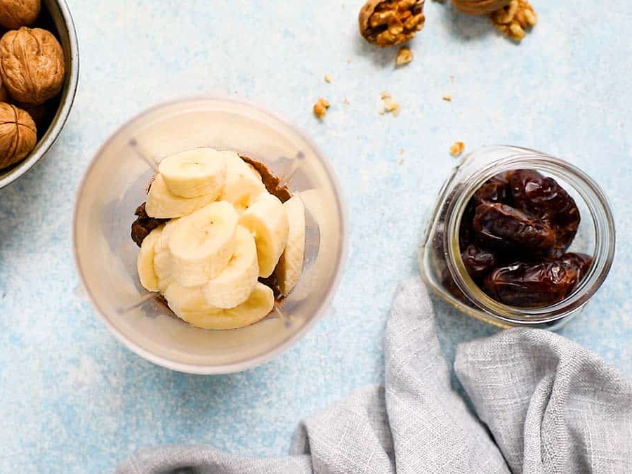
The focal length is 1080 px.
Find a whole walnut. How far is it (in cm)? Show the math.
Location: (31, 65)
Edges: (21, 28), (42, 103)
Size in pixels = √((42 - 21)² + (103 - 28)²) = 78 px
True size ≈ 3.6 cm
Depth = focal length · true size / size in pixels = 1080 · 3.6 / 78 = 49.8 cm
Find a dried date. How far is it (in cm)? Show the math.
Location: (512, 229)
Edges: (475, 218), (555, 241)
Size in pixels = √((555 - 475)² + (241 - 218)²) = 83 px
True size ≈ 3.9 cm
Depth = focal length · true size / size in pixels = 1080 · 3.9 / 83 = 50.7 cm
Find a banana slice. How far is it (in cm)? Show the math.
Location: (218, 317)
Edges: (169, 306), (271, 310)
Size in pixels = √((271 - 169)² + (310 - 306)²) = 102 px
True size ≈ 4.2 cm
Depth = focal length · true size / size in pixels = 1080 · 4.2 / 102 = 44.5 cm
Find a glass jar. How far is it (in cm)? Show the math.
Location: (451, 220)
Edges: (422, 248), (612, 225)
Size in pixels = √((612 - 422)² + (248 - 225)²) = 191 px
True size ≈ 9.1 cm
Depth = focal length · true size / size in pixels = 1080 · 9.1 / 191 = 51.5 cm
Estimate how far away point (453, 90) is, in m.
0.549
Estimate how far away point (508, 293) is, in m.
0.503
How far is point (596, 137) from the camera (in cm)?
55.4
